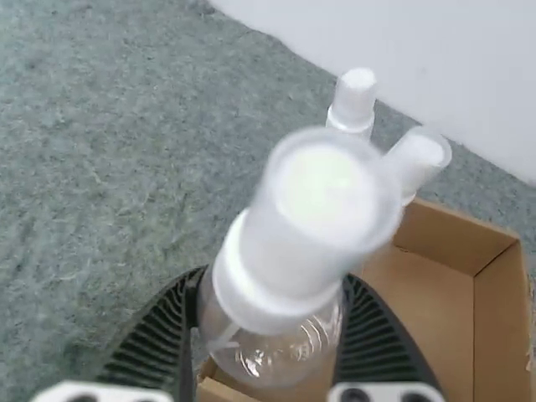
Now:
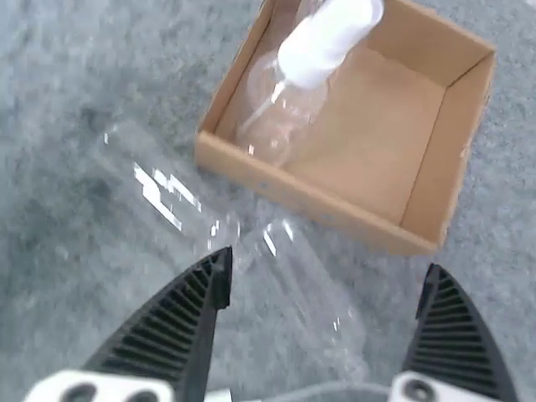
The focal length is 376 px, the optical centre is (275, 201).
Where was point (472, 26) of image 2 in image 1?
[478, 209]
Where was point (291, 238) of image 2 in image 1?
out of view
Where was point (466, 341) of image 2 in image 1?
on the gripper
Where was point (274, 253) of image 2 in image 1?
out of view
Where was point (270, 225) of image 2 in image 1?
out of view
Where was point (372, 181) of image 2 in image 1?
hidden
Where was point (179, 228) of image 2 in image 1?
out of view
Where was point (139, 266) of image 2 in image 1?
out of view
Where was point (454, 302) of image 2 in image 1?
on the gripper
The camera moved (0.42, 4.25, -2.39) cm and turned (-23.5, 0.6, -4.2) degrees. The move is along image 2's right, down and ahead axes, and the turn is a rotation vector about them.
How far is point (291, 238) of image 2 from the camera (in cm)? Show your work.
Match in image 1: out of view, so can't triangulate
Depth ≈ 25.9 cm
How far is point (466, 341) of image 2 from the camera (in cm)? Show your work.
Match in image 1: it moves with the camera, so can't triangulate
Depth ≈ 9.1 cm
